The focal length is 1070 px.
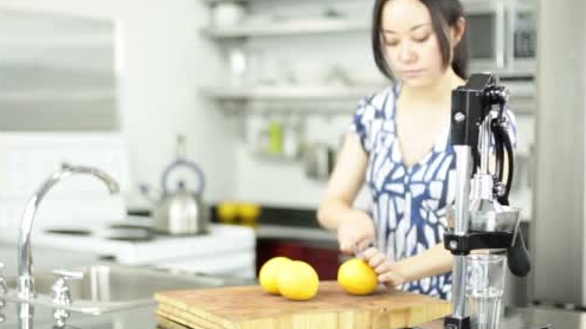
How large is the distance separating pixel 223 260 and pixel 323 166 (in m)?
0.96

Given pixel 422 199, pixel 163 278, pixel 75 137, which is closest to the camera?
pixel 422 199

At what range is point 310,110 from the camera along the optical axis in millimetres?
4918

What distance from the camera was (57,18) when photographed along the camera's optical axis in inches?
164

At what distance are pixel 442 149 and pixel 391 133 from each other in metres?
0.15

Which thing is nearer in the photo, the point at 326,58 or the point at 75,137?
the point at 75,137

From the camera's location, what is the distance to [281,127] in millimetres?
4958

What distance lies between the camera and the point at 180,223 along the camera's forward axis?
397cm

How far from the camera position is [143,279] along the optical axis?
2905mm

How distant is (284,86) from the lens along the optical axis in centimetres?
469

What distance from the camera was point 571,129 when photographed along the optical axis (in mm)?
3321

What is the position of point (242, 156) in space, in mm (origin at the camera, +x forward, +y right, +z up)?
(5205, -248, 38)

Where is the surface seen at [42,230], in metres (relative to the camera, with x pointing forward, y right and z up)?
(3.96, -0.93, -0.24)

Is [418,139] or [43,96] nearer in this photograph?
[418,139]

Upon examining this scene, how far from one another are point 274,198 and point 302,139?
0.34 metres

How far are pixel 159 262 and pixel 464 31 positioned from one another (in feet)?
5.54

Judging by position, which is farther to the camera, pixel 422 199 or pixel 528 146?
pixel 528 146

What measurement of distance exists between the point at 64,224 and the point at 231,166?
1.29m

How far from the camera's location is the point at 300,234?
437 centimetres

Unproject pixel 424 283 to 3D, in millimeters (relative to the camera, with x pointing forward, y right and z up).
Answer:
(2437, 300, -272)

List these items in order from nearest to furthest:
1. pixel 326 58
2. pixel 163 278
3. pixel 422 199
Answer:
1. pixel 422 199
2. pixel 163 278
3. pixel 326 58

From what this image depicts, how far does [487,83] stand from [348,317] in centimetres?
51

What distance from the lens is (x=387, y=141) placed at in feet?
8.13
